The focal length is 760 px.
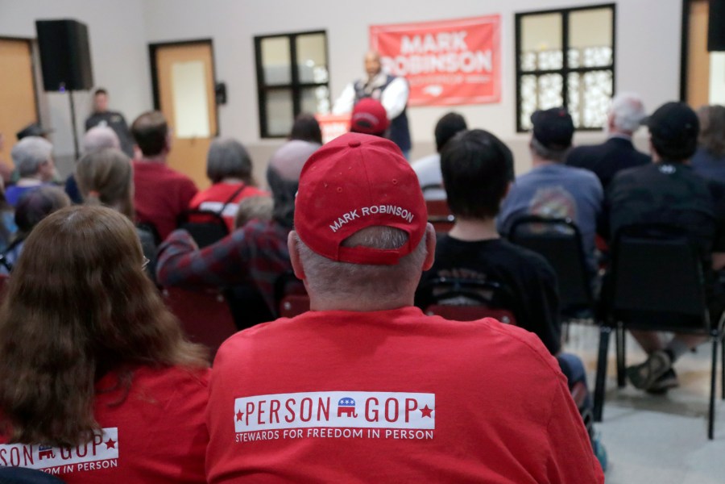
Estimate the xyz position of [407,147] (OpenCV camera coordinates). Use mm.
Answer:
(368, -779, 6289)

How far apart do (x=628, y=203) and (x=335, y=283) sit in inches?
89.6

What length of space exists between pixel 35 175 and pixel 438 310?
9.43 feet

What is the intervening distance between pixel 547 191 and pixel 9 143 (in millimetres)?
6744

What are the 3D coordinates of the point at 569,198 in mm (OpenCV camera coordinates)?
(849, -180, 3125)

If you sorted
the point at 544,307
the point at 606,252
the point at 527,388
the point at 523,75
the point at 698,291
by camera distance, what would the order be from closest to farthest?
the point at 527,388, the point at 544,307, the point at 698,291, the point at 606,252, the point at 523,75

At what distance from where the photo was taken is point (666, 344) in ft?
11.0

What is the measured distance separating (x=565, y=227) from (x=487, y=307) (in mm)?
1045

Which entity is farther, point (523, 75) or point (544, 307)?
point (523, 75)

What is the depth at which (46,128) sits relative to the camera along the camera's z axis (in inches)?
332

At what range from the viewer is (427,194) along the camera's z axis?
4023 millimetres

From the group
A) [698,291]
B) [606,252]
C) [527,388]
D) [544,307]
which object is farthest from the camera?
[606,252]

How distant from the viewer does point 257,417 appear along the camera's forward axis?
3.18ft

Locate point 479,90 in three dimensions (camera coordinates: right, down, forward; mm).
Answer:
(1261, -1625, 8219)

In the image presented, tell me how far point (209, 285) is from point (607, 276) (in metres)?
1.55

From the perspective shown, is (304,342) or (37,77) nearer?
(304,342)

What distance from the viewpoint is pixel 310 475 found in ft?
3.02

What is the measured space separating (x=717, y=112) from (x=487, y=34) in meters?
4.65

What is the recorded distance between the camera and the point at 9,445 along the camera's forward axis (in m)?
1.15

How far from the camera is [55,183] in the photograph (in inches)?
193

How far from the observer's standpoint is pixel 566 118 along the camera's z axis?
329cm

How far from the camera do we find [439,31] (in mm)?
8281

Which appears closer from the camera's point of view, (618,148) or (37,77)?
(618,148)
